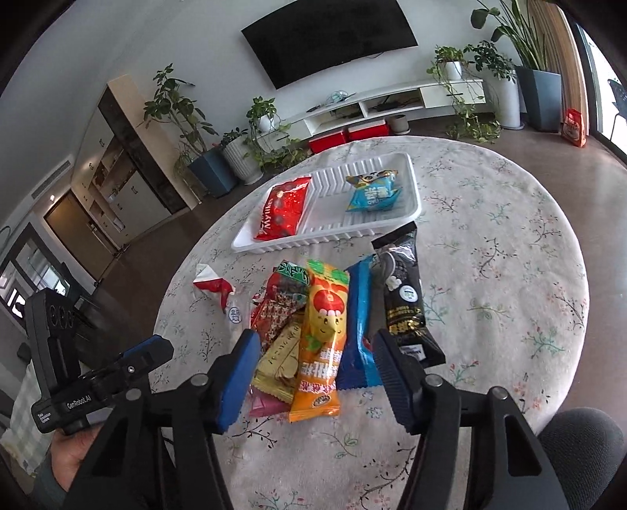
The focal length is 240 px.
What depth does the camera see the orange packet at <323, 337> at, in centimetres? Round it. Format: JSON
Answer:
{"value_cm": 16}
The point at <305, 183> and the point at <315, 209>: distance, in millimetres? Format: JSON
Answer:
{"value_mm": 46}
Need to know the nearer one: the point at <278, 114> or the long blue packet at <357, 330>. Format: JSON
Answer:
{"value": "long blue packet at <357, 330>"}
